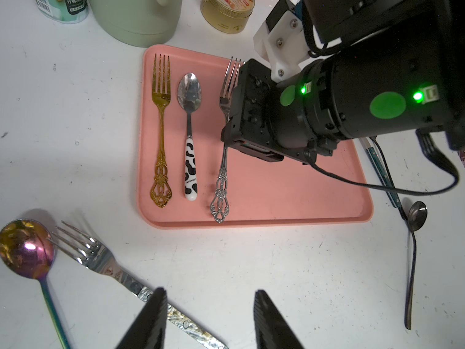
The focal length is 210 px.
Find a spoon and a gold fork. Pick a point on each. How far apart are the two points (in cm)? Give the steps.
Spoon: at (188, 90), depth ≈ 30.6 cm
Gold fork: at (161, 194), depth ≈ 25.6 cm
Offset in the image plane ≈ 14.3 cm
Depth offset = 30.6 - 25.6 = 5.0 cm
Total distance = sqrt(offset in the image plane^2 + depth offset^2) = sqrt(14.3^2 + 5.0^2) = 15.1 cm
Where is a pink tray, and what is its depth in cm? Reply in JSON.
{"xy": [278, 194], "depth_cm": 31.3}
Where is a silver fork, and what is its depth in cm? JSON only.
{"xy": [96, 257], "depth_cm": 21.7}
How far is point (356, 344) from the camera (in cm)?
27.5
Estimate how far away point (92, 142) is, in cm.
25.6
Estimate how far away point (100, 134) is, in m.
0.262
